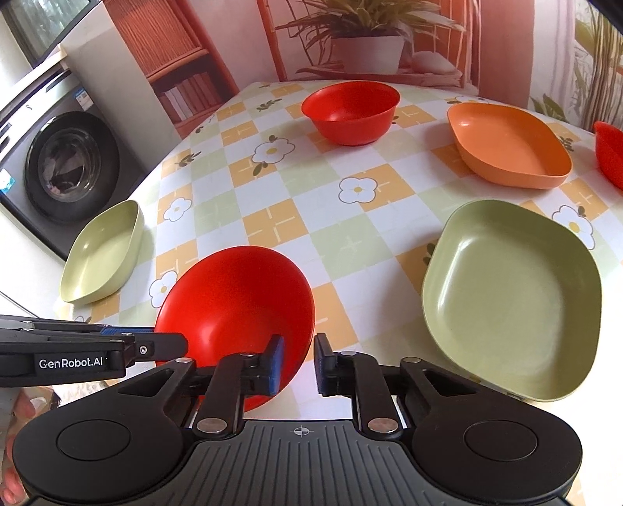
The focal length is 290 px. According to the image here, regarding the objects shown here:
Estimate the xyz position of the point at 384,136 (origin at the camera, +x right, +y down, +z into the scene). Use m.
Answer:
(0.107, -0.167, 0.320)

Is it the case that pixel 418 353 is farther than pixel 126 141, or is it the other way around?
pixel 126 141

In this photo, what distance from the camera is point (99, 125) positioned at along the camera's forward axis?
0.96m

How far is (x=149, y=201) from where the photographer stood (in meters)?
0.38

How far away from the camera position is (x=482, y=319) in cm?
17.9

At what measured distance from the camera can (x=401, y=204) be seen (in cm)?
25.8

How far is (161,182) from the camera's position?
402 mm

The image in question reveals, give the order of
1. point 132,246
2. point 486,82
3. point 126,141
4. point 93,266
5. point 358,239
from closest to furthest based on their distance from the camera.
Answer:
point 358,239
point 132,246
point 93,266
point 486,82
point 126,141

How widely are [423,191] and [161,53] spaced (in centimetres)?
67.2

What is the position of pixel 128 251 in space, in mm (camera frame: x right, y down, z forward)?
(-187, -22, 283)

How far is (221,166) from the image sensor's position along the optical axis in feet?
1.22

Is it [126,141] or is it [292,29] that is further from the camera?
[126,141]

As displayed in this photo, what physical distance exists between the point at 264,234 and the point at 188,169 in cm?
20.9

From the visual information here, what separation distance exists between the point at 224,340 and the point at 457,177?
0.27 m

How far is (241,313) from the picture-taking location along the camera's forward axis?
200 millimetres

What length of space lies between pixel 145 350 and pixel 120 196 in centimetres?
136.1

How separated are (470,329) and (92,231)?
471mm

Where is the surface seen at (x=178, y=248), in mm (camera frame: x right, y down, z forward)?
(-132, -26, 306)

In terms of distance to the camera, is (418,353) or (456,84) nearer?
(418,353)

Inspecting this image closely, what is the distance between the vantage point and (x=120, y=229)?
35.5 centimetres

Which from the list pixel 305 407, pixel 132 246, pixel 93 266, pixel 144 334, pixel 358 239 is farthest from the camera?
pixel 93 266

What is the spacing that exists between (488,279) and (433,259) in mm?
56

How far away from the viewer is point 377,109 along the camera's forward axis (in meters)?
0.32
